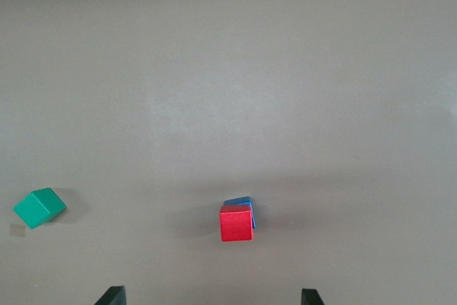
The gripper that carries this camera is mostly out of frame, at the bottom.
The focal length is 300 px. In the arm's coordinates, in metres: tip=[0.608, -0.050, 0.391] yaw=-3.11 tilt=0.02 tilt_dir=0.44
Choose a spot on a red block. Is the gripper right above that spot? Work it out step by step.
Red block: pixel (236, 223)
Going straight down, the gripper lands at: (231, 192)
Gap right in the picture ≈ 0.010 m
Gap up in the picture ≈ -0.034 m
Picture right, in the arm's axes = (cos(yaw), sin(yaw)) = (cos(-3.11), sin(-3.11)) = (-1.000, -0.032)
Picture up, in the arm's axes = (-sin(yaw), cos(yaw)) = (0.032, -1.000)
Move = gap right × picture right + gap up × picture up = 0.010 × (-1.000, -0.032) + (-0.034) × (0.032, -1.000) = (-0.011, 0.034) m
New position = tip + move = (0.608, -0.050) + (-0.011, 0.034) = (0.597, -0.016) m
Distance to move = √((-0.011)² + 0.034²) = 0.036 m
Lined up (within 0.02 m)? 0.036 ≥ 0.02, so no
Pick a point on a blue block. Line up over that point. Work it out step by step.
Blue block: pixel (245, 200)
Going straight down, the gripper lands at: (231, 192)
Gap right in the picture ≈ 0.025 m
Gap up in the picture ≈ -0.010 m
Picture right, in the arm's axes = (cos(yaw), sin(yaw)) = (cos(-3.11), sin(-3.11)) = (-1.000, -0.032)
Picture up, in the arm's axes = (-sin(yaw), cos(yaw)) = (0.032, -1.000)
Move = gap right × picture right + gap up × picture up = 0.025 × (-1.000, -0.032) + (-0.010) × (0.032, -1.000) = (-0.025, 0.009) m
New position = tip + move = (0.608, -0.050) + (-0.025, 0.009) = (0.583, -0.041) m
Distance to move = √((-0.025)² + 0.009²) = 0.027 m
Lined up to begin with (within 0.02 m)? 0.027 ≥ 0.02, so no
